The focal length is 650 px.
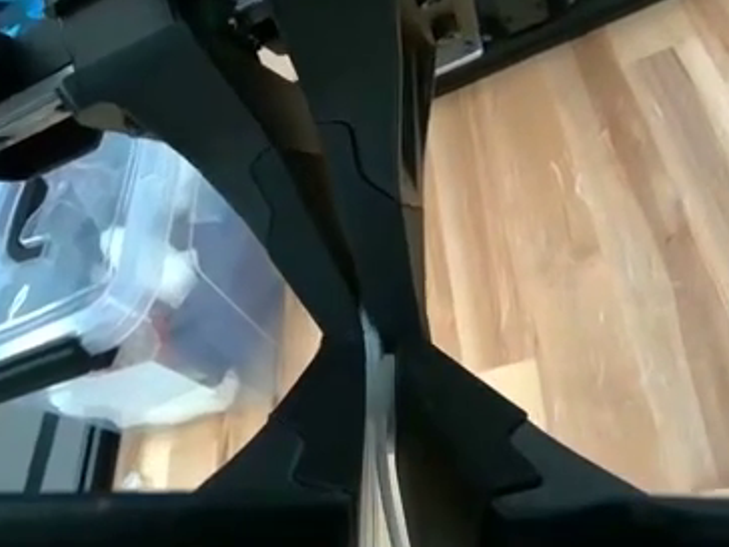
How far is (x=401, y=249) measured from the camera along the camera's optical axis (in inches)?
4.88

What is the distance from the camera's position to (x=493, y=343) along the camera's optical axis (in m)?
0.379

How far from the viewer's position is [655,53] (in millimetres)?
425

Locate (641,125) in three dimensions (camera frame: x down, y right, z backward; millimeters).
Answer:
(-89, 166, -404)

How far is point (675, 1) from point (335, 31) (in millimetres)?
405

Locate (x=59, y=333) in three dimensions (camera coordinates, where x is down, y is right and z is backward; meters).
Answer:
(0.030, -0.153, -0.312)

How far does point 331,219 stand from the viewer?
0.433 ft

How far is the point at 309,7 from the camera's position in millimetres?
118

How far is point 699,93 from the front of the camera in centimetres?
39.6

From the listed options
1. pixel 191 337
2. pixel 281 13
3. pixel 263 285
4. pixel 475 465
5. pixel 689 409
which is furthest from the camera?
pixel 263 285

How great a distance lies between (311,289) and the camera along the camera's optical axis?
129mm

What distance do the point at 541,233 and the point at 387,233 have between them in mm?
294

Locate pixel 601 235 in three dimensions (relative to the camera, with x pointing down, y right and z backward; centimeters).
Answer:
(-2.2, 13.3, -38.0)

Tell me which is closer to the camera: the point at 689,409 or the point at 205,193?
the point at 689,409

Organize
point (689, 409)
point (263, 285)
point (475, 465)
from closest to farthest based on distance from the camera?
point (475, 465)
point (689, 409)
point (263, 285)

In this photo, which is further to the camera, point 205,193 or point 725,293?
point 205,193

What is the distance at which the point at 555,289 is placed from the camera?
1.236 ft

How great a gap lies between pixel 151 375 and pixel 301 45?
0.986ft

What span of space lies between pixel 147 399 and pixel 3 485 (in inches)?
65.45

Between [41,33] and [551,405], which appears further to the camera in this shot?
[551,405]

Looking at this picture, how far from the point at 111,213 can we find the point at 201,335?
89mm

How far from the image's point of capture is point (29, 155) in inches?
6.45

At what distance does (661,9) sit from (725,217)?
17.2 cm
